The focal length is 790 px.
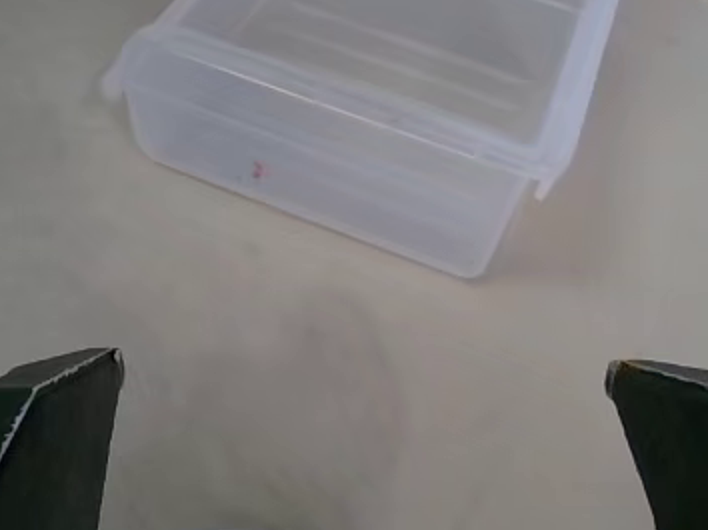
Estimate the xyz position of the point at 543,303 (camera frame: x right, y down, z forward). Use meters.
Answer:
(0.047, 0.010, 0.202)

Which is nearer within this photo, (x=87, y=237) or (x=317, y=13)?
(x=87, y=237)

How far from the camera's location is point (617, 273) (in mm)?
212

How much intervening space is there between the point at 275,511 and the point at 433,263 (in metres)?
0.08

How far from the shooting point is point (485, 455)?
172mm

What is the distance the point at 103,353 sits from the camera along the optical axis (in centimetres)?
9.5

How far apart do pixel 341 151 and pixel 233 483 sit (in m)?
0.08

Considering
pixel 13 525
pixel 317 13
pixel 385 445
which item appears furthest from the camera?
pixel 317 13

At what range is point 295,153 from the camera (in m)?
0.19

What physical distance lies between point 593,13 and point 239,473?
0.15 m

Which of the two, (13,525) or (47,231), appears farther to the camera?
(47,231)

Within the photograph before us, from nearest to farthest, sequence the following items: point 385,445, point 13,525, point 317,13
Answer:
point 13,525
point 385,445
point 317,13

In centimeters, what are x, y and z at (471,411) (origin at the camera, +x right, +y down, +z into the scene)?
(2.6, 3.3, 17.9)

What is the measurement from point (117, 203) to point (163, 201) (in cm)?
1.2

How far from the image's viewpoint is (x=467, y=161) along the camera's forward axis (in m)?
0.17

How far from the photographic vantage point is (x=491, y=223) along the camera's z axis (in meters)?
0.19

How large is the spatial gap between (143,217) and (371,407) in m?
0.08

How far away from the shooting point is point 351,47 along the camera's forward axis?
0.25 m

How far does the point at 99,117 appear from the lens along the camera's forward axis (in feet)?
0.72

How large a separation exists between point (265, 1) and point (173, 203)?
0.08 metres

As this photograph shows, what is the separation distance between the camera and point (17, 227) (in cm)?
19.2

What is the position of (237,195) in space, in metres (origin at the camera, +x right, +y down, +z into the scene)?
(-0.031, -0.019, 0.211)

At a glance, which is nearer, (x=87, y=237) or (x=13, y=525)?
(x=13, y=525)
